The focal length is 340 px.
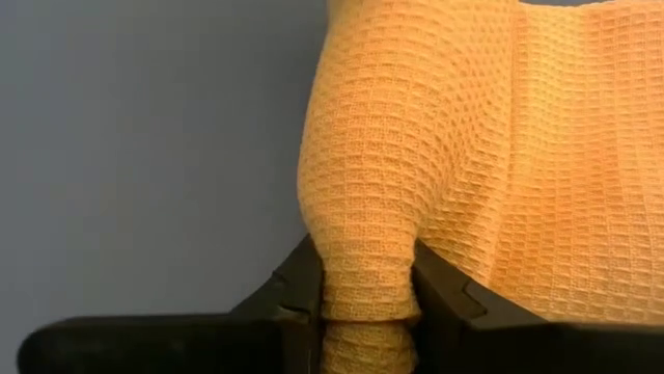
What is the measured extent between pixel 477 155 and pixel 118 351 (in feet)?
0.35

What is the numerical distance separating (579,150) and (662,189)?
0.03 metres

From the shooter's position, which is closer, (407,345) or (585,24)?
(407,345)

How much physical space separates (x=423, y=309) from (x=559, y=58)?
0.12m

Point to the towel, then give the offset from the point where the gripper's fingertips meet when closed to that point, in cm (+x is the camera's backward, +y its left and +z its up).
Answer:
[446,145], offset (1.4, -2.2, 3.1)

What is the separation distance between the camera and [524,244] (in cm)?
11.8

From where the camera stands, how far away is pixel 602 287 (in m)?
0.11

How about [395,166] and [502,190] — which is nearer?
[395,166]

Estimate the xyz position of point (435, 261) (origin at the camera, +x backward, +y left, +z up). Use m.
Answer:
(-0.084, -0.026, -0.018)

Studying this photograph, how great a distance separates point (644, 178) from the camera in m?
0.12

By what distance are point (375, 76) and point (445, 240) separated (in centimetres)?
5.5

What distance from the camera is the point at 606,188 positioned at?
119 mm

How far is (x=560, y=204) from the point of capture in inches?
4.75

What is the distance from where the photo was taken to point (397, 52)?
89 mm

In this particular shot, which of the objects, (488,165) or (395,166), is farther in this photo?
(488,165)

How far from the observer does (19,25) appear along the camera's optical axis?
11.6 centimetres

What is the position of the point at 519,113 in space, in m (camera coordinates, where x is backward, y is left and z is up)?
(-0.125, -0.070, 0.028)

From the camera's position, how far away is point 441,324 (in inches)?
2.64

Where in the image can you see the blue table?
(136, 134)
